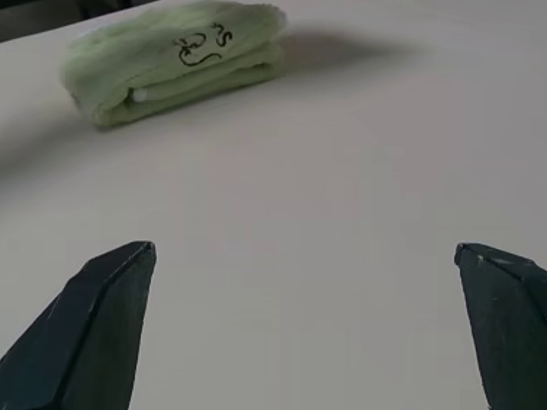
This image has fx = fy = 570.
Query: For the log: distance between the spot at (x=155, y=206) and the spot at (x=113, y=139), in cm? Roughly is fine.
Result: Roughly 10 cm.
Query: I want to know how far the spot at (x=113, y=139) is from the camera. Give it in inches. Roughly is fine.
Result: Roughly 16 in.
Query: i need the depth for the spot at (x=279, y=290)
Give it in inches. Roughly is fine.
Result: Roughly 11 in.
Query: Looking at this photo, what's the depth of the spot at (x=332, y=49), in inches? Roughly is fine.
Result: Roughly 21 in.
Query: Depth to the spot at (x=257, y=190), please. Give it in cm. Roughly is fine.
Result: Roughly 34 cm.
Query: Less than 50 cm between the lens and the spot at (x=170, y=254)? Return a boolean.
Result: True
